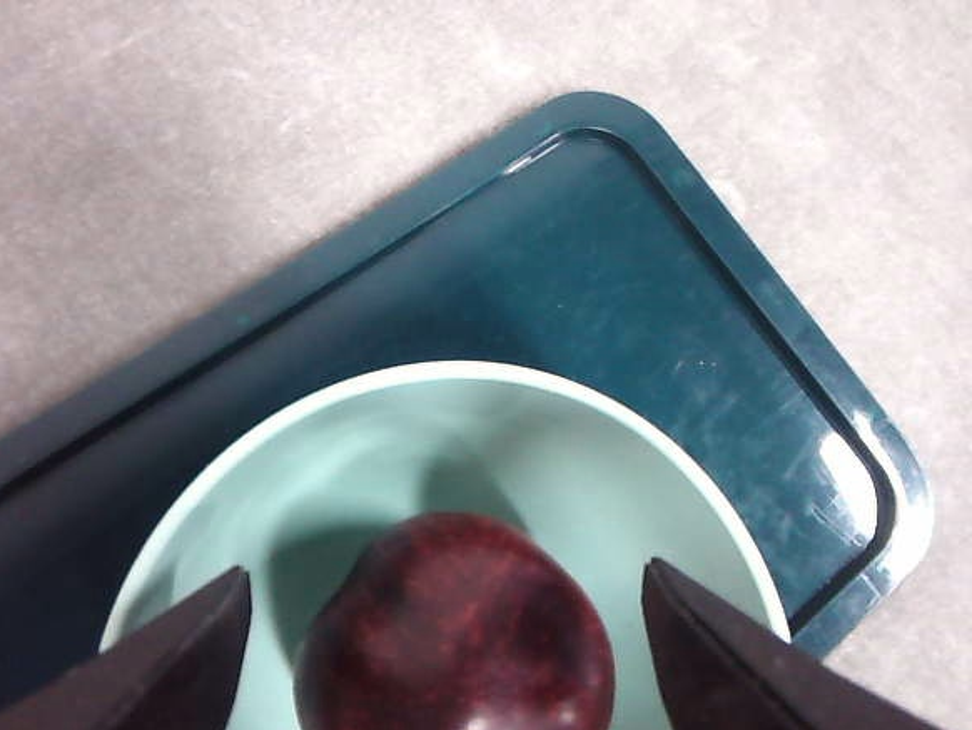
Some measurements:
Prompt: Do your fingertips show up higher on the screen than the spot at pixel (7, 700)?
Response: Yes

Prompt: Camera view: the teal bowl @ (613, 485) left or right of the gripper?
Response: Right

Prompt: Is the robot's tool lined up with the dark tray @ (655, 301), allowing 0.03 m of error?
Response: No

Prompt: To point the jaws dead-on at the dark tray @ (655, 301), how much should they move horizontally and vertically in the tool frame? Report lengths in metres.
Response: 0.057 m to the right / 0.023 m up

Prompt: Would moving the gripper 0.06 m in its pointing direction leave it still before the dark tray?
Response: Yes

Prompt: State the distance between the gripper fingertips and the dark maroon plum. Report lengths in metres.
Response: 0.013 m

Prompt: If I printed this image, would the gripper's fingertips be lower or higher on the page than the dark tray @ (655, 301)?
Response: Lower

